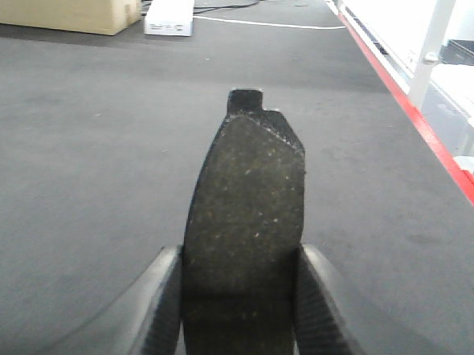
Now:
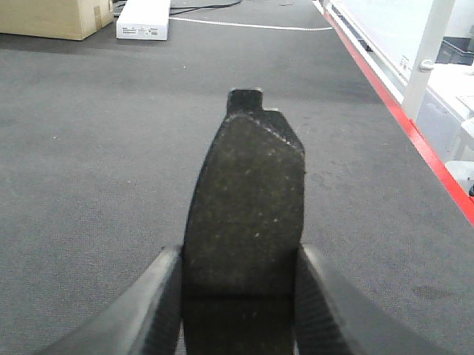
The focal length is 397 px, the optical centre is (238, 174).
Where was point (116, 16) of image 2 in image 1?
[143, 14]
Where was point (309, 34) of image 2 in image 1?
[323, 32]
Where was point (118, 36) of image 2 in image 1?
[146, 32]
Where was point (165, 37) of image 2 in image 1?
[189, 33]
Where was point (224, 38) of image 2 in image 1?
[243, 35]
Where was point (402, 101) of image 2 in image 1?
[408, 92]
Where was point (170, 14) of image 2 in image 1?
[194, 13]
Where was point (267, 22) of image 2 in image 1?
[283, 21]
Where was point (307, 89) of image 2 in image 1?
[320, 80]
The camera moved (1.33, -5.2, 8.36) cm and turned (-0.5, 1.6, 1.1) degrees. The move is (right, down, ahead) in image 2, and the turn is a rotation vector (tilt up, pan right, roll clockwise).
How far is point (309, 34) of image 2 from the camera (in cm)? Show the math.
Same point in image 1: (323, 32)
Lens distortion: small
Without the rotation = (323, 32) rotated by (0.5, -1.6, -1.1) degrees = (309, 27)
Shift in y = 27 - 34 = -7 px, too small to triangulate
Depth by eye ~ 129.5 cm
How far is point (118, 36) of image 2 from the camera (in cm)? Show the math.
Same point in image 1: (146, 32)
Lens distortion: small
Without the rotation = (146, 32) rotated by (0.5, -1.6, -1.1) degrees = (131, 29)
Shift in x = 131 - 118 = 13 px
Pixels from centre = 131 - 238 = -107 px
Depth = (focal length * move right - pixels from centre * move ahead) / shift = (397 * 1.33 - (-107) * 8.36) / 13 = (528.01 - (-894.52)) / 13 = 1422.53 / 13 = 109.4 cm
